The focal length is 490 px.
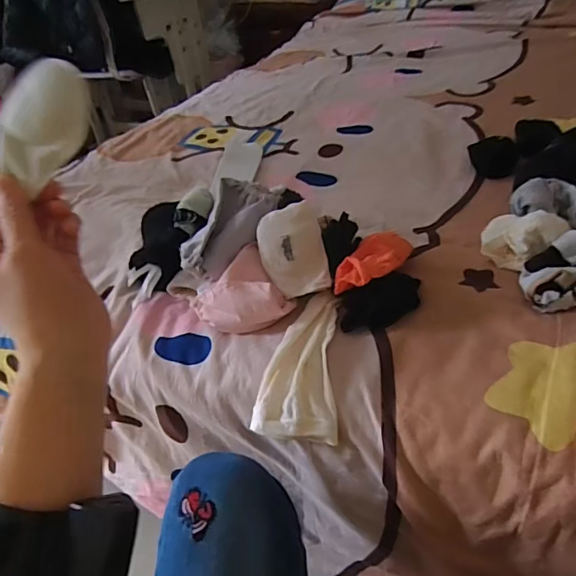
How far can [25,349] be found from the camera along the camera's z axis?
0.289 meters

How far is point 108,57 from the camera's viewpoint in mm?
1528

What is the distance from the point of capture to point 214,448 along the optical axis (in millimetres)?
548

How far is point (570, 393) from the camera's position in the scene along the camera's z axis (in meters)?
0.418

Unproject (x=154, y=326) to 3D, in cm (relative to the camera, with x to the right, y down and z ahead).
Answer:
(-15.3, 4.5, 56.3)

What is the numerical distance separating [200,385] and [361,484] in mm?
186

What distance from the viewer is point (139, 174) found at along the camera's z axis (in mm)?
853

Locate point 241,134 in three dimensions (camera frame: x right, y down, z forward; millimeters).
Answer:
(-87, -290, 926)

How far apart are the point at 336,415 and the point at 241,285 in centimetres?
16.1

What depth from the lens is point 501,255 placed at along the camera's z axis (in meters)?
0.559

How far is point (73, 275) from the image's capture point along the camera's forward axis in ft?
1.027

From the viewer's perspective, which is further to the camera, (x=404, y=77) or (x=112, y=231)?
(x=404, y=77)

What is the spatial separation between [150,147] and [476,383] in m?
0.742

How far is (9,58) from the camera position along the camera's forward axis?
1.573 metres

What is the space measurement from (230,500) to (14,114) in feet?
1.067

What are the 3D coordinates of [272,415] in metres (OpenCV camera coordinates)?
(-0.015, 0.119, 0.460)

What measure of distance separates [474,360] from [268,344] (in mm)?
202

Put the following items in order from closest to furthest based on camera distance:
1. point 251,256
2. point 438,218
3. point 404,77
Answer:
point 251,256, point 438,218, point 404,77

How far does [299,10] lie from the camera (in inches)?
71.54

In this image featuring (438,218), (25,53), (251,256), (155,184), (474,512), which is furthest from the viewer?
(25,53)

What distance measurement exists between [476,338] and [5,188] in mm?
417

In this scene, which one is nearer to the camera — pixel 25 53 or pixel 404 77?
pixel 404 77
